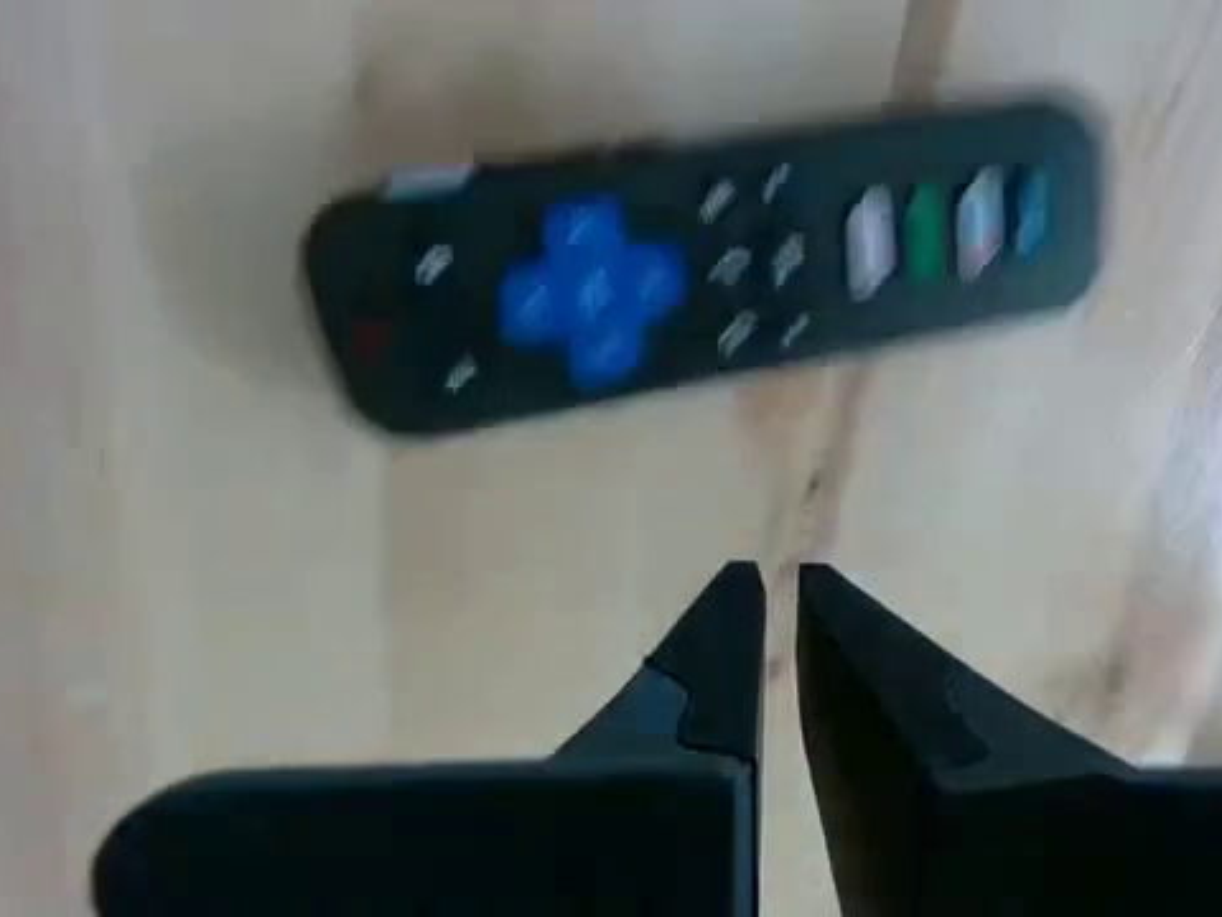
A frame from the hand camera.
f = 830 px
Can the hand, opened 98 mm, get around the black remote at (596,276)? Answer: Yes.
